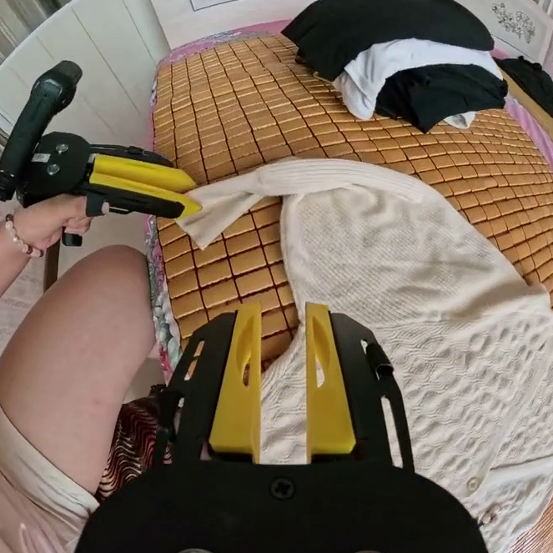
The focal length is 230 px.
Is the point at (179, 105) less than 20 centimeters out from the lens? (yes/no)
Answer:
No.
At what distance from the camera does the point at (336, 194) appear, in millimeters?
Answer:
326 millimeters.
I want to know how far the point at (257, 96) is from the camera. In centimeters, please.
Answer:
I'd estimate 40.4 centimeters.
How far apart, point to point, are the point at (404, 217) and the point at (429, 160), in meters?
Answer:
Roughly 0.147 meters in a straight line.
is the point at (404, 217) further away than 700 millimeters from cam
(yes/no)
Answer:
No.
